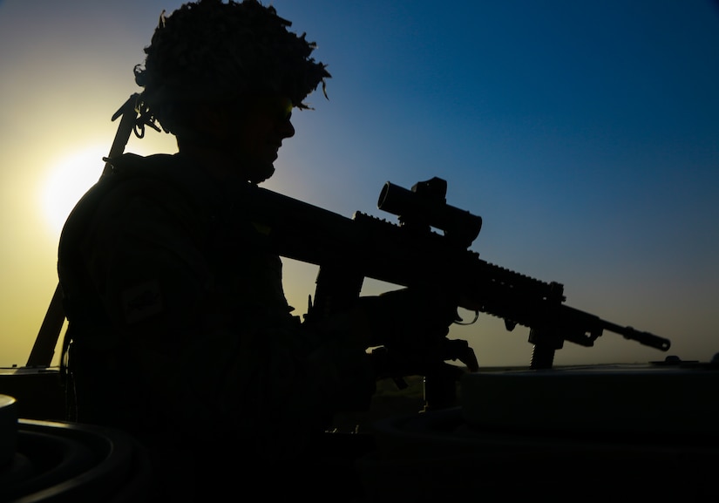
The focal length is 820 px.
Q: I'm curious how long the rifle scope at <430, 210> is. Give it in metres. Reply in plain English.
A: It's 0.2 m long.
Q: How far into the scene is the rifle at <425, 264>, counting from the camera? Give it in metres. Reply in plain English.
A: It's 1.3 m away.
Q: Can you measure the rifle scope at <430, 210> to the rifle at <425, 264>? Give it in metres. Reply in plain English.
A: roughly 0.1 m
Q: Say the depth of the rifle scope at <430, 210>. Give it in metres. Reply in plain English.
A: The rifle scope at <430, 210> sits about 1.4 m away.
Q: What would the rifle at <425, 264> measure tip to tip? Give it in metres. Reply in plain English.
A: Looks like 0.7 m.
